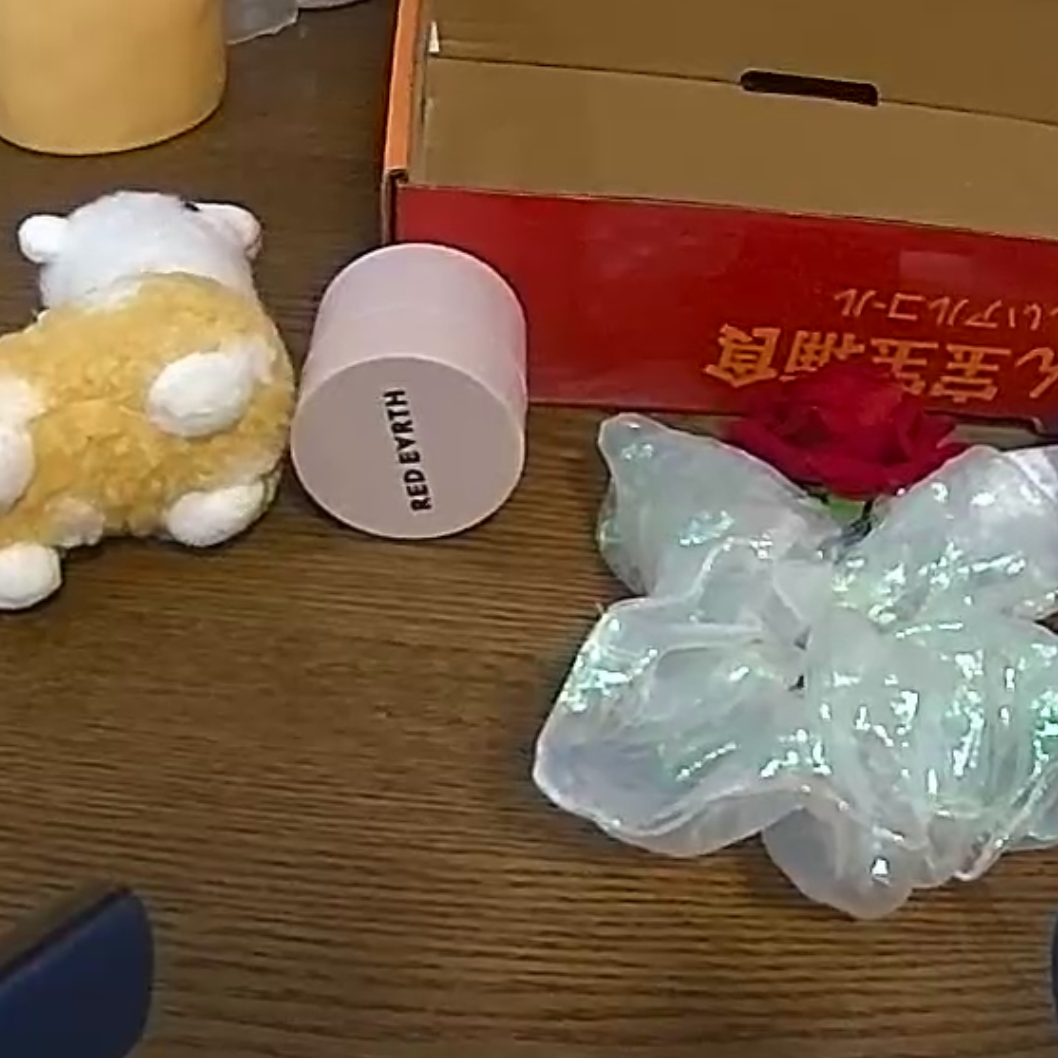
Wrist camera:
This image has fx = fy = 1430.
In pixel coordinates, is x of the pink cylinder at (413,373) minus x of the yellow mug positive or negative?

Positive.

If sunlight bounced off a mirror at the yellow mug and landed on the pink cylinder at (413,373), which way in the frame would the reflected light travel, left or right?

Right.

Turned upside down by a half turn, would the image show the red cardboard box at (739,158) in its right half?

No.

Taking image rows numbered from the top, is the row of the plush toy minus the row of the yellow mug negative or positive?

Positive.

